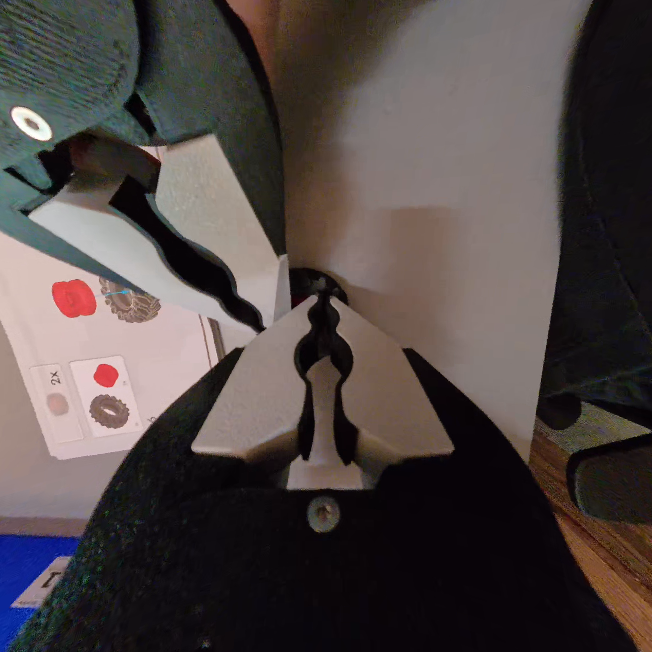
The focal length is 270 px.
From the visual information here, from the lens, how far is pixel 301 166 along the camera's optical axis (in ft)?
0.531

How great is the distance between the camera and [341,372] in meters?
0.111

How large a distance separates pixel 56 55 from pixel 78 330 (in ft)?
0.558

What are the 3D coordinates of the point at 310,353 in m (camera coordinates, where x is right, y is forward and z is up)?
(-0.006, 0.104, -0.011)

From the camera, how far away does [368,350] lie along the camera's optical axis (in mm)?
96

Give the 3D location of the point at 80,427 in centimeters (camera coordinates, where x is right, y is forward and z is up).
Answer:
(-16.5, 18.4, -6.8)

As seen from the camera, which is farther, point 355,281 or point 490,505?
point 355,281

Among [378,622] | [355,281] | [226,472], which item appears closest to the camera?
[378,622]

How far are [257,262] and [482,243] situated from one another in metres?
0.149

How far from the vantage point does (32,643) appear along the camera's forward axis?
0.129 ft

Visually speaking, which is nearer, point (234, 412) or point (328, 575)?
point (328, 575)

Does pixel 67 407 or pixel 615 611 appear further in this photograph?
pixel 615 611

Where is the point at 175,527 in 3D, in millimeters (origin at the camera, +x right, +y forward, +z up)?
(-27, 48, -35)

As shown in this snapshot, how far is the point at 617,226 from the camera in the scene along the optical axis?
137mm

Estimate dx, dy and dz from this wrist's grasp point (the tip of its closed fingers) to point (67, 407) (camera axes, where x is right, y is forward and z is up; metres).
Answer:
(-0.171, 0.028, -0.068)

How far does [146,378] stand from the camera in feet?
0.585

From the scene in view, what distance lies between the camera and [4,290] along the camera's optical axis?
6.41 inches

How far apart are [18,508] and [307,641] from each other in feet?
0.923

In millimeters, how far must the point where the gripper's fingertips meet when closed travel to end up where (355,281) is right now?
33

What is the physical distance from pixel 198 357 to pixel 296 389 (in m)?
0.121

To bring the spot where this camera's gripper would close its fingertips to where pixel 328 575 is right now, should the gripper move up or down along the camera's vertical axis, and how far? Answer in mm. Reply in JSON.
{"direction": "down", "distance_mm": 53}

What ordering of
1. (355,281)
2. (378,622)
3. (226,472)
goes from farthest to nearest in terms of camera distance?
(355,281)
(226,472)
(378,622)

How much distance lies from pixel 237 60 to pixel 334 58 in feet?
0.463

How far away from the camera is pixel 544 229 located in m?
0.173

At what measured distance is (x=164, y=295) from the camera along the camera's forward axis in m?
0.109

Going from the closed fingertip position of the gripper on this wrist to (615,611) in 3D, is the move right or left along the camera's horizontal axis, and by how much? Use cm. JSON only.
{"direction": "right", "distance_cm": 46.0}

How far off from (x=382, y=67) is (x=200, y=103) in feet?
0.489
